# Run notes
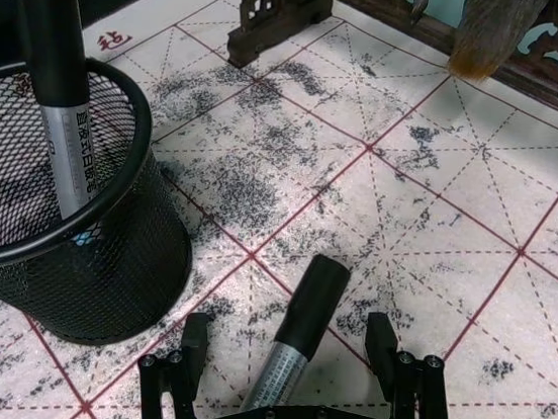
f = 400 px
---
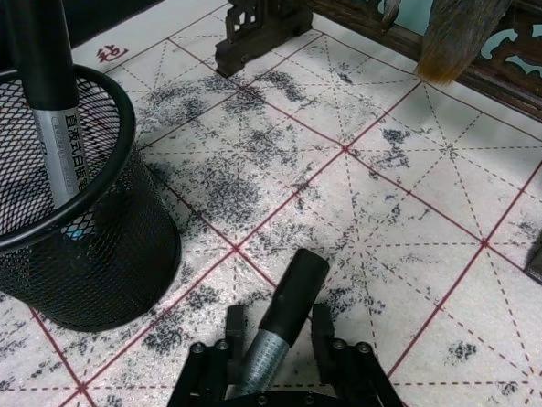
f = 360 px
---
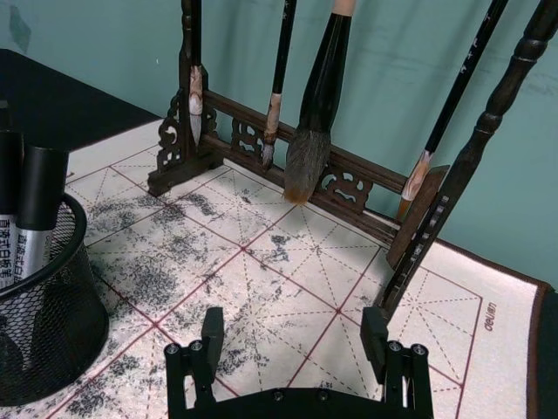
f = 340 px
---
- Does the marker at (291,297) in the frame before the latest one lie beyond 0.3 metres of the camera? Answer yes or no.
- No.
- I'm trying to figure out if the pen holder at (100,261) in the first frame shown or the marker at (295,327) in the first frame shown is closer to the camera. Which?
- The pen holder.
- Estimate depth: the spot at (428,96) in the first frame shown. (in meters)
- 0.269 metres.
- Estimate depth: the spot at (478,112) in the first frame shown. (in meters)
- 0.261 metres.
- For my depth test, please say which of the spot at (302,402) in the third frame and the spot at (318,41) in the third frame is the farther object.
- The spot at (318,41) in the third frame.
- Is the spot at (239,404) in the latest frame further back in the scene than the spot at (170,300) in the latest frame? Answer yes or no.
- No.
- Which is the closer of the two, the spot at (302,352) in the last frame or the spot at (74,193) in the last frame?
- The spot at (302,352) in the last frame.
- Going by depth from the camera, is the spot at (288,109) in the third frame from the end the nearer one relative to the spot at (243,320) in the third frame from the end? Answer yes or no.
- No.
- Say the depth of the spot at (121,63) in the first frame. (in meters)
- 0.289 metres.
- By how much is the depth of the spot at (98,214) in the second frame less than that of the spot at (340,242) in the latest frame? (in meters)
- 0.216 metres.
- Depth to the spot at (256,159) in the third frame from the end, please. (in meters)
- 0.240 metres.
